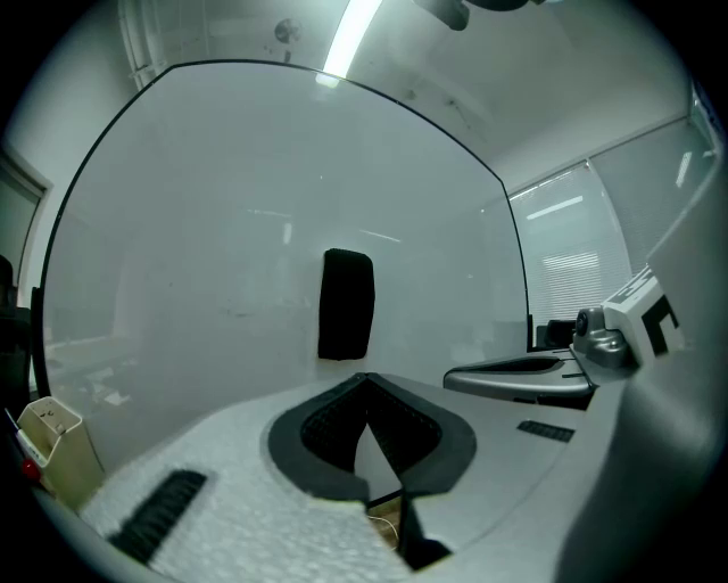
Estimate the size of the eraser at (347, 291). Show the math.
True size ≈ 12.0 cm
Endpoints: (342, 359), (351, 250)
Size in pixels = √((351 − 342)² + (359 − 250)²) = 109 px
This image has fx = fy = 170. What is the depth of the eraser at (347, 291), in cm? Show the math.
Distance from the camera = focal length × true size ÷ size in pixels = 170 × 12.0 ÷ 109 = 18.7 cm
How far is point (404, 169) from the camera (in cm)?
26.6
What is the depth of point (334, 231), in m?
0.195
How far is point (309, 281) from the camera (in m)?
0.176
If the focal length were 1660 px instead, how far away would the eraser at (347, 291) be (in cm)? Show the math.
Distance from the camera = focal length × true size ÷ size in pixels = 1660 × 12.0 ÷ 109 = 182.8 cm
